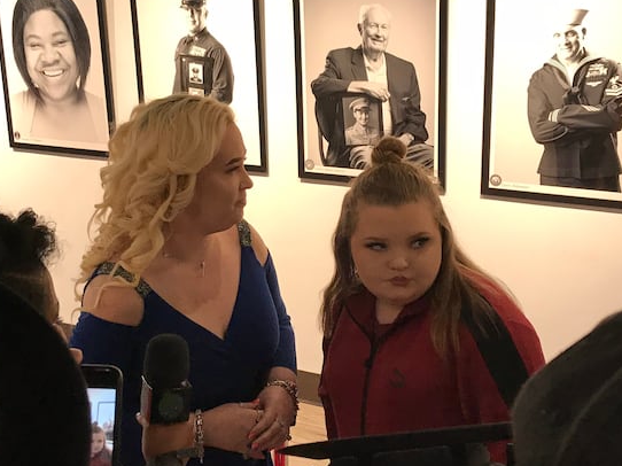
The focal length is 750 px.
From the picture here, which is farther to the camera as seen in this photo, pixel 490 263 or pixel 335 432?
pixel 490 263

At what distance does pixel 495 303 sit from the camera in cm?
131

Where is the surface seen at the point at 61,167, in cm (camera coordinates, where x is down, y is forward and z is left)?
(-39, 440, 148)

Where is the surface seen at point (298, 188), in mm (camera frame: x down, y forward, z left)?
(-214, 3599, 58)

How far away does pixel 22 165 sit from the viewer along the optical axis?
4578 millimetres

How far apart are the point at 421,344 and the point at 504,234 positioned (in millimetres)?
1874

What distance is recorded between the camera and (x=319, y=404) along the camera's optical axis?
385 centimetres

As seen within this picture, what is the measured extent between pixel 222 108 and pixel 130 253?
0.35m

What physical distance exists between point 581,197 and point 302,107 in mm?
1305

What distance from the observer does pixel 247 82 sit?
3.58m

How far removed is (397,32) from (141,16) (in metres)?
1.43

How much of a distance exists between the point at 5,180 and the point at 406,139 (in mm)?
2763

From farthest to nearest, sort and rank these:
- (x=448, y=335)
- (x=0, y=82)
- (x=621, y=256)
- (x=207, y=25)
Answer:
(x=0, y=82) → (x=207, y=25) → (x=621, y=256) → (x=448, y=335)

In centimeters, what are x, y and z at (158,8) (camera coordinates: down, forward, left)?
(-113, 373, 76)

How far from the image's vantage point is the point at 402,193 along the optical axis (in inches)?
54.0

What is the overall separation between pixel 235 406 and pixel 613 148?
1.90m

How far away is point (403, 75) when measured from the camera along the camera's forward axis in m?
3.15

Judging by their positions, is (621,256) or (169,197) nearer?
(169,197)

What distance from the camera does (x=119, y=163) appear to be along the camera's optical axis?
155cm

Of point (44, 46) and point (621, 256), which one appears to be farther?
point (44, 46)

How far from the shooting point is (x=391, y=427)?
52.0 inches

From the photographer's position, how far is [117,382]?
0.90m

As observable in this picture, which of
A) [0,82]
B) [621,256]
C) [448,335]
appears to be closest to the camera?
[448,335]
